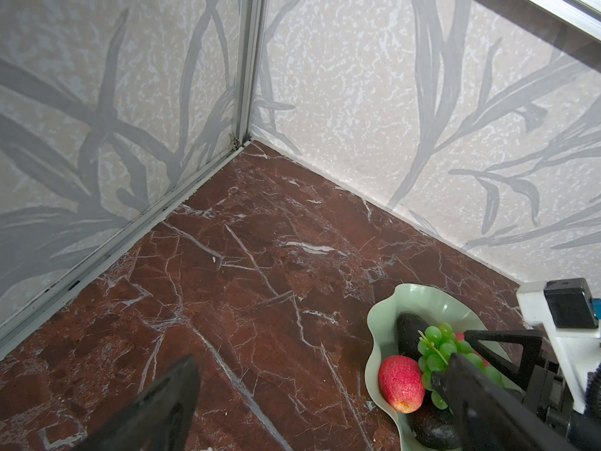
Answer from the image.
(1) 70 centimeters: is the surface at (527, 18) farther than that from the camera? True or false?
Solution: false
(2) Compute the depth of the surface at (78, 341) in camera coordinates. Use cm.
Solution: 28.9 centimeters
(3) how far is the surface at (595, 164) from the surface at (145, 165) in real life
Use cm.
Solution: 74.6 centimeters
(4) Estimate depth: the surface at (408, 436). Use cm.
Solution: 28.5 centimeters
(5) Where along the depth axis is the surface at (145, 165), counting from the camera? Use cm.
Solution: 41.5 centimeters
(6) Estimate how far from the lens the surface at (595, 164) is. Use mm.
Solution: 391 millimeters
